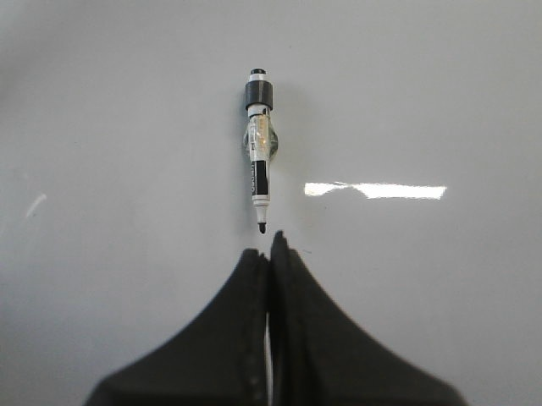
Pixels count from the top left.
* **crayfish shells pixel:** not in the image
* **estimated depth of the point at (x=72, y=244):** 360mm
* **the point at (x=206, y=125) distance to camera:** 368mm
* **camera range to the marker:** 335mm
